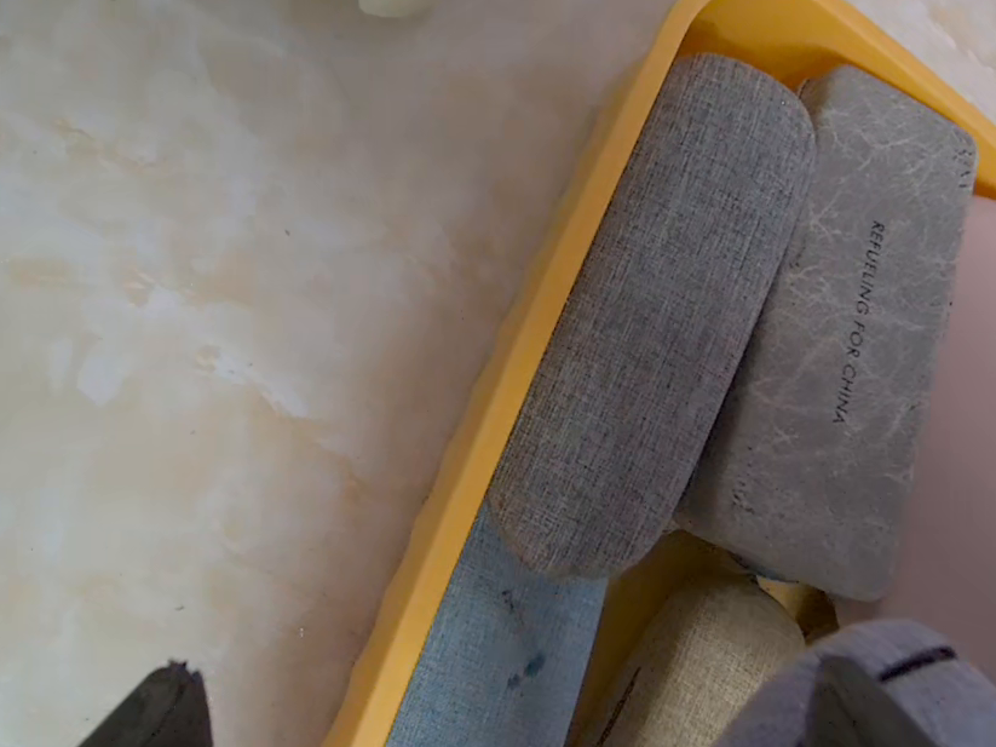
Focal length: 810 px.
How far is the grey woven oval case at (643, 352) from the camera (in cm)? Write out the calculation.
Actual size ≈ 15.7 cm
Opposite edges: (549, 575), (762, 73)
Apparent size = √((762 − 549)² + (575 − 73)²) = 545 px
Distance = focal length × actual size / apparent size = 810 × 15.7 / 545 = 23.3 cm
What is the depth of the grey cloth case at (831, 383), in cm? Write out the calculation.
Actual size ≈ 15.8 cm
Opposite edges: (776, 576), (914, 101)
Apparent size = √((914 − 776)² + (576 − 101)²) = 495 px
Distance = focal length × actual size / apparent size = 810 × 15.8 / 495 = 25.9 cm
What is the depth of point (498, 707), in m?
0.239
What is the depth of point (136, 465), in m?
0.244
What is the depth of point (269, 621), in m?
0.254
